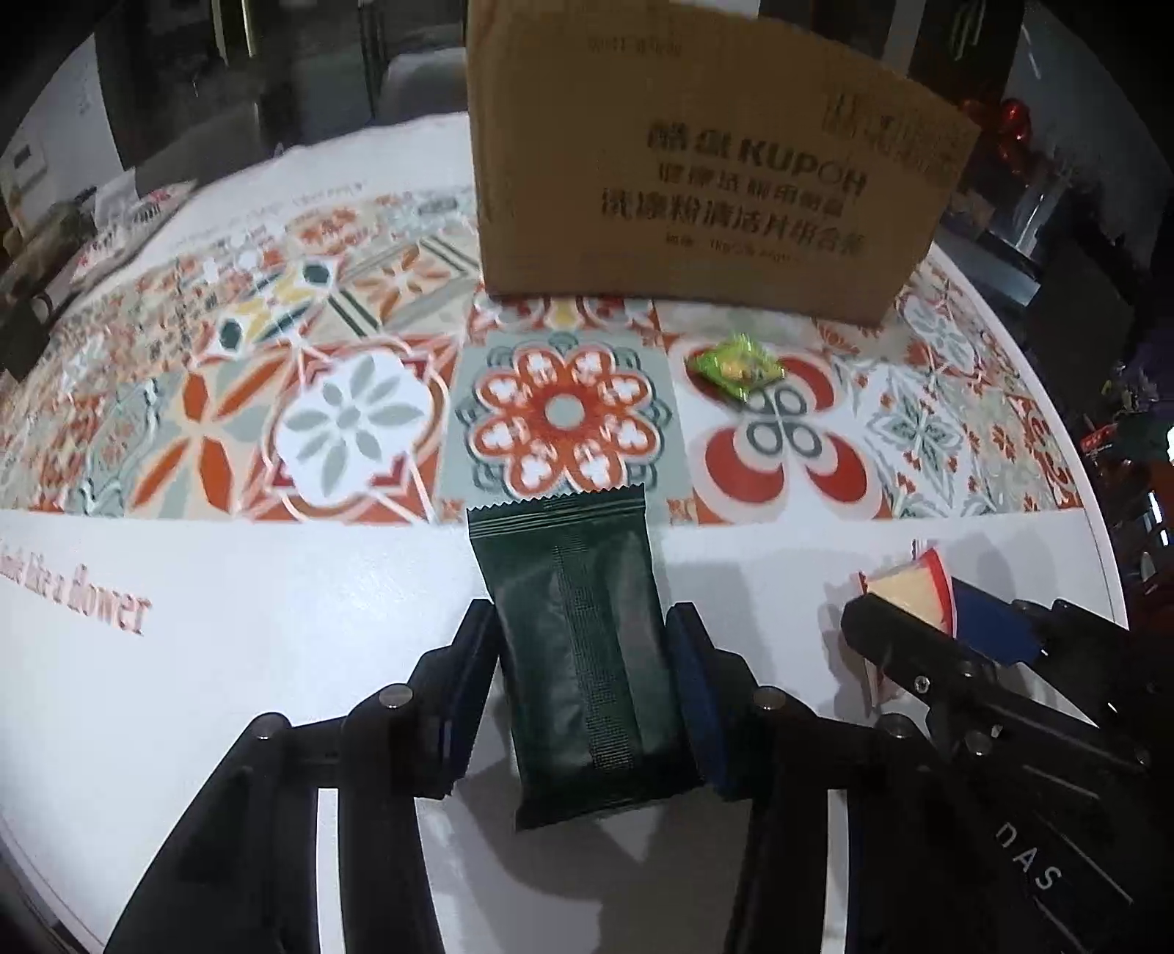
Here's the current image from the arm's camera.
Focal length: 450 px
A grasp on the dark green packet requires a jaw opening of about 4 cm.
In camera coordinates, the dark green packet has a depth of 11 cm.
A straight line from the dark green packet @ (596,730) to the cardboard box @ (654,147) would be 20 cm long.
